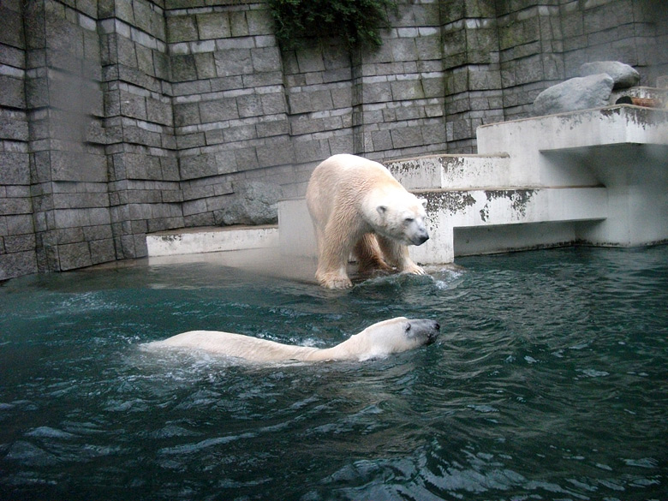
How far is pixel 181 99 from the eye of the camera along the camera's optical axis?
10.5m

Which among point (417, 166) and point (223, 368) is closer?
point (223, 368)

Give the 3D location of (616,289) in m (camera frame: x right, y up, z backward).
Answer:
(2.26, -0.31, -4.69)

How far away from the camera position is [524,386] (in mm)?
2604

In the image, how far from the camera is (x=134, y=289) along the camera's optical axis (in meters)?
5.70

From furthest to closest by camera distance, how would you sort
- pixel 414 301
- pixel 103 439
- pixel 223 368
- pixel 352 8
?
pixel 352 8 → pixel 414 301 → pixel 223 368 → pixel 103 439

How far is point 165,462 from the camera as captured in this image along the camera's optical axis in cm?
204

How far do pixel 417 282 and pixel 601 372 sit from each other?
2.80 m

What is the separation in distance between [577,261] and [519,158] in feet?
5.96

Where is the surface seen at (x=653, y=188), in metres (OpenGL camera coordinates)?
(4.13, 0.80, -7.57)

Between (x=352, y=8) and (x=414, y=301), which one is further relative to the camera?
(x=352, y=8)

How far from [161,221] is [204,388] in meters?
7.40

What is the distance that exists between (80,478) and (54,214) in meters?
6.46

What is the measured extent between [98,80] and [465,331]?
7256 mm

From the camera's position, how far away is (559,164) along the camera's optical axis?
7.55m

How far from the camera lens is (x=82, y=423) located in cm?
245

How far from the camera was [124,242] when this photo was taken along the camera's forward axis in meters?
8.83

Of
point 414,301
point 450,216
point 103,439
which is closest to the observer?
point 103,439

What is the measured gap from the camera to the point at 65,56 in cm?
798

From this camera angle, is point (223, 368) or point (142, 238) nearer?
point (223, 368)

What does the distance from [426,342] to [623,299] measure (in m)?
1.83

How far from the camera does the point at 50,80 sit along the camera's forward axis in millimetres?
7625

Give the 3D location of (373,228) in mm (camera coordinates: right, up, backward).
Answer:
(375, 210, -5496)
